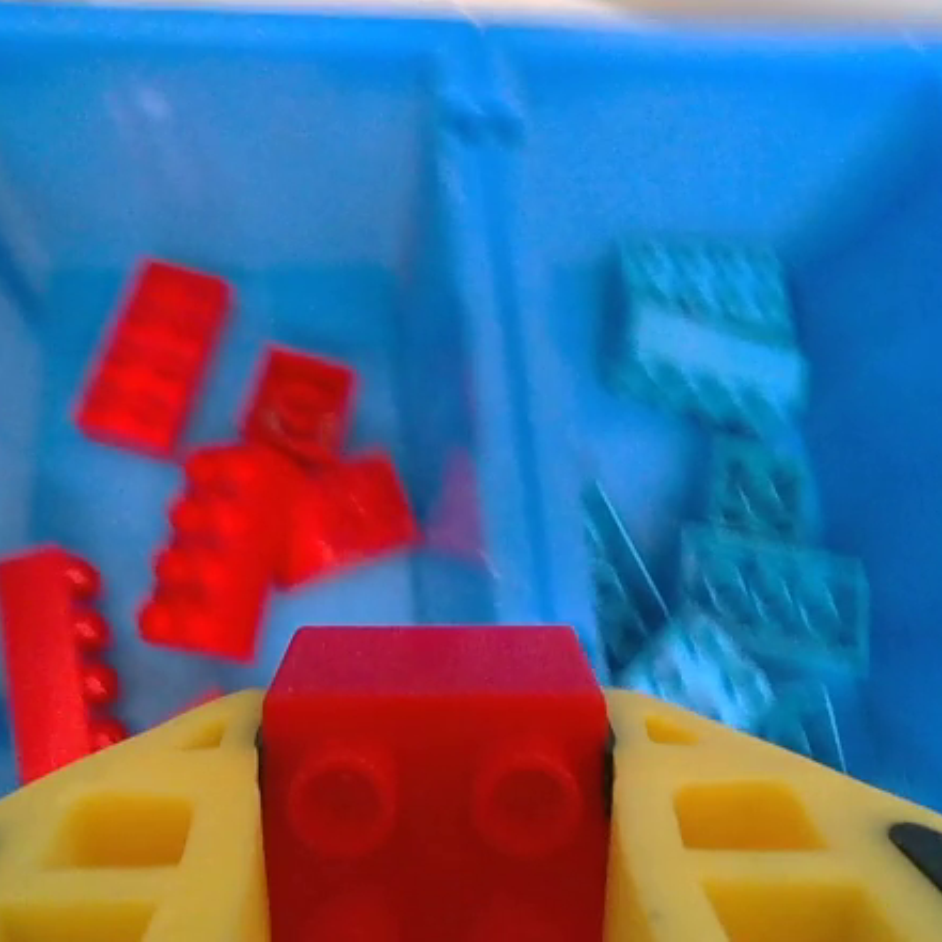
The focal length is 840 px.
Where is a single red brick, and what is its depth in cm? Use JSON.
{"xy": [436, 740], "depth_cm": 7.4}
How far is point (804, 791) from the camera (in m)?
0.067
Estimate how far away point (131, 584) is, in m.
0.268
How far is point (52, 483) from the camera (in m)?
0.276
